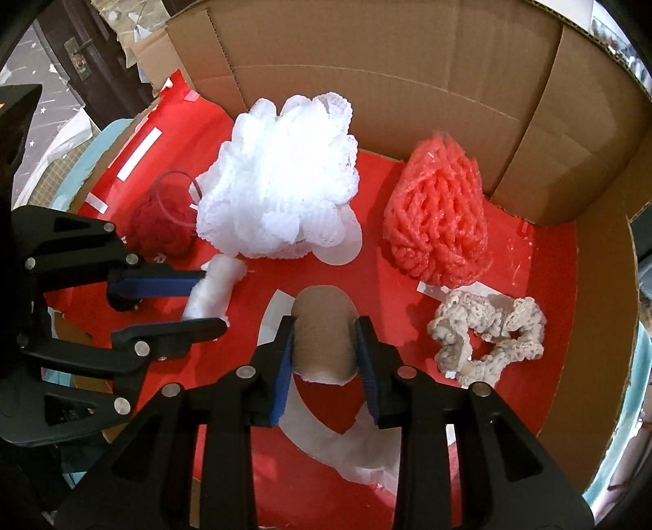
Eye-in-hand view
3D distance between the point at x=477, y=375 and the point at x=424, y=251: 0.070 m
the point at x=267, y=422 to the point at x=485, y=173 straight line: 0.175 m
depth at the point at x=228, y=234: 0.115 m
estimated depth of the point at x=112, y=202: 0.164 m
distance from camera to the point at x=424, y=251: 0.114 m
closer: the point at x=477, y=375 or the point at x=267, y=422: The point at x=267, y=422
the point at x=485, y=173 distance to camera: 0.131 m
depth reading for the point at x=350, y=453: 0.103 m
